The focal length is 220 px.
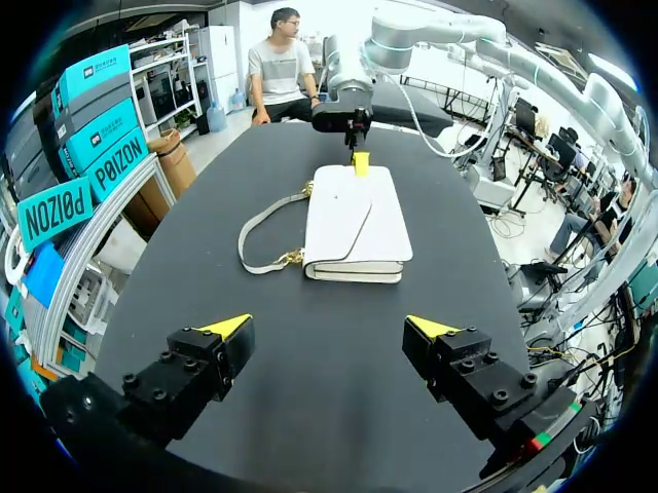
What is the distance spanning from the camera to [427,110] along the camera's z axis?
38.90 inches

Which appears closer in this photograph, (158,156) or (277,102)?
(158,156)

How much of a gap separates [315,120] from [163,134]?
92.4 centimetres

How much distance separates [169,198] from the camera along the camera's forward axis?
0.846 m

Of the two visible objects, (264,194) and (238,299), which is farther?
(264,194)

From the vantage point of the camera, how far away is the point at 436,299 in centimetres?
27.7

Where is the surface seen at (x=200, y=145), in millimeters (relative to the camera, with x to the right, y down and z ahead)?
(-1870, -1461, 2554)

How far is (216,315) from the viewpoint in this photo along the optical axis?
10.10 inches

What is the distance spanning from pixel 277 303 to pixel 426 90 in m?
5.107

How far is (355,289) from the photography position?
0.290 meters

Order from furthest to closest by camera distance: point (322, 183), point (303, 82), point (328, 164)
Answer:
point (303, 82)
point (328, 164)
point (322, 183)

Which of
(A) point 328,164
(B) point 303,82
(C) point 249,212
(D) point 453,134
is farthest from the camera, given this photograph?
(D) point 453,134

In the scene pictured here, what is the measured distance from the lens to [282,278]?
299mm

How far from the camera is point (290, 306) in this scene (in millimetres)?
272

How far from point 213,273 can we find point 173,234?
0.153m

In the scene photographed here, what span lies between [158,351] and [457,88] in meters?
5.441

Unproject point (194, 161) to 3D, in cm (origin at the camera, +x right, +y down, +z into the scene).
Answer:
(-167.7, -104.4, 221.6)

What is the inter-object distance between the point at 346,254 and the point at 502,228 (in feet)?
6.527

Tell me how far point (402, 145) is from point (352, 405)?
666mm

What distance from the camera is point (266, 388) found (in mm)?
202

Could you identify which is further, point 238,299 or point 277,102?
point 277,102

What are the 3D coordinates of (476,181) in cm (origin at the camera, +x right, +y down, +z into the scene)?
(124.5, -53.6, 146.9)

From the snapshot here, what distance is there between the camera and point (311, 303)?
0.906ft
